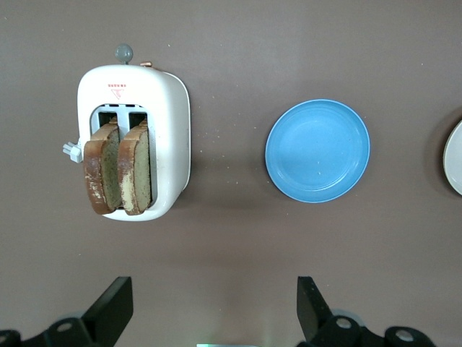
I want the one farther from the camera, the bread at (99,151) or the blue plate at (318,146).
That would be the blue plate.
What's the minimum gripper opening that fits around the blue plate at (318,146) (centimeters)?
I'd say 19.8 centimeters.
